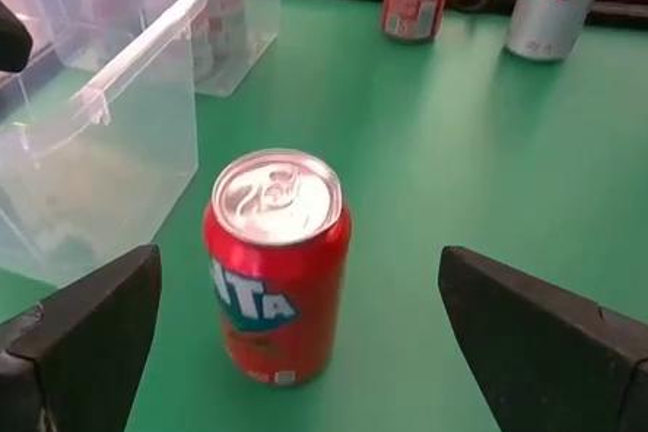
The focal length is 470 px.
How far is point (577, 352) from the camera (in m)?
0.07
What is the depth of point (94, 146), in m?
0.25
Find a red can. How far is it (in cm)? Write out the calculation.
Position in the image: (276, 219)
Opposite edges: (212, 267), (343, 267)
Size in pixels = 343 - 212 = 131 px
Actual size ≈ 5.5 cm
Distance from the camera = focal length * actual size / size in pixels = 470 * 5.5 / 131 = 19.7 cm
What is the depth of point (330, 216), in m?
0.19
